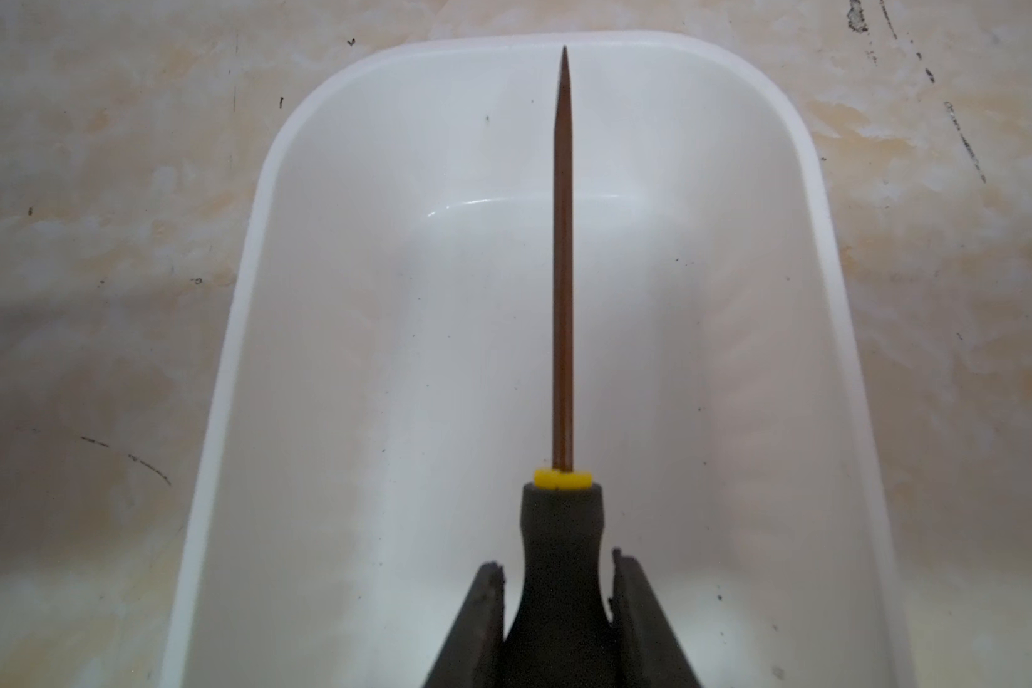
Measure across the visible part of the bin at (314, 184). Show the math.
Real size: about 16.6 cm
Edge pixels: (215, 386), (863, 386)
Size in the image = 863 - 215 = 648 px
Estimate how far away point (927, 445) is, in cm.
16.1
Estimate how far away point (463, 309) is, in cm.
17.6
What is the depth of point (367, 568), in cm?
15.1
